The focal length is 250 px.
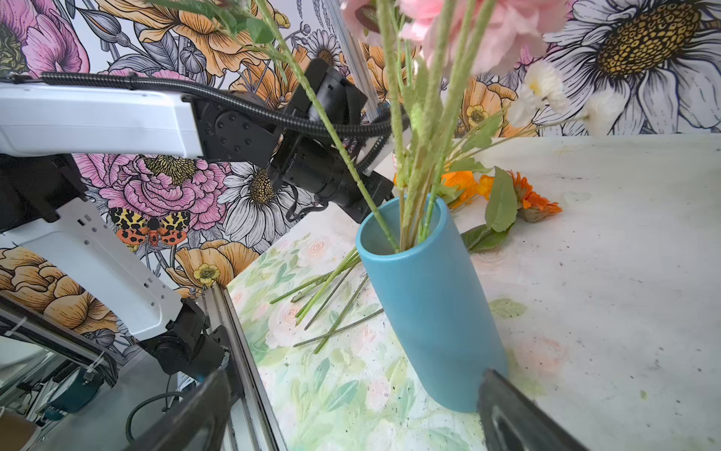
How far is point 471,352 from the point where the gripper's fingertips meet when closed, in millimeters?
161

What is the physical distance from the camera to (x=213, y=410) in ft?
0.268

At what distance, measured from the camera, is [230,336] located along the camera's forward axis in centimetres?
53.6

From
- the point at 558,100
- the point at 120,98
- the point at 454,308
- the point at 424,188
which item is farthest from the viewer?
the point at 558,100

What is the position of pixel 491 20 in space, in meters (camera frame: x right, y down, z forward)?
(0.059, -0.088, 0.108)

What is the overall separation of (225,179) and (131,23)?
1.088 ft

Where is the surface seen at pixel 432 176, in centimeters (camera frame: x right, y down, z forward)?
(4.7, -3.4, 14.8)

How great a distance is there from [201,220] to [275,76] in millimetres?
423

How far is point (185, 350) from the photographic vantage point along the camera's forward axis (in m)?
0.399

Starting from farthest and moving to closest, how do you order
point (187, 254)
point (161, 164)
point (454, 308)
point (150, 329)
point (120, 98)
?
point (187, 254)
point (161, 164)
point (150, 329)
point (120, 98)
point (454, 308)

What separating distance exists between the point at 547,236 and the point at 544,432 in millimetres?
393

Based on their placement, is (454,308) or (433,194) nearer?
(433,194)

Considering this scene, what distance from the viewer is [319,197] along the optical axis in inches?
12.68

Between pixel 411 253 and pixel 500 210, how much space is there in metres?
0.298

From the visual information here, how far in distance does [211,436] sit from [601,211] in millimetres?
498

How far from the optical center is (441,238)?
0.160 metres

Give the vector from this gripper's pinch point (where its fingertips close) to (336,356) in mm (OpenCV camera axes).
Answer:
(-25, 118, 296)

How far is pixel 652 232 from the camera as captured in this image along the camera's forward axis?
0.311 metres

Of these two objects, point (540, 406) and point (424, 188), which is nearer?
point (424, 188)

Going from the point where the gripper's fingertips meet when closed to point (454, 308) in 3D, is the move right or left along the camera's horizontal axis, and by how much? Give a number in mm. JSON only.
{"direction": "right", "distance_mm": 75}

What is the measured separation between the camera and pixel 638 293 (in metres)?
0.275

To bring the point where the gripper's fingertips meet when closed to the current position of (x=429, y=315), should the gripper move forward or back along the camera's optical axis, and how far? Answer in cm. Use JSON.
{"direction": "forward", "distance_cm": 9.1}

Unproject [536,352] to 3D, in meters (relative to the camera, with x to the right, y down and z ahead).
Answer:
(0.203, 0.117, 0.279)

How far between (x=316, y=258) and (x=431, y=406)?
0.381m

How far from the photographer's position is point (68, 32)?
18.82 inches

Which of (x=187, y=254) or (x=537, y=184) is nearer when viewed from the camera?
(x=537, y=184)

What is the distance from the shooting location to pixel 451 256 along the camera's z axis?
16.9 cm
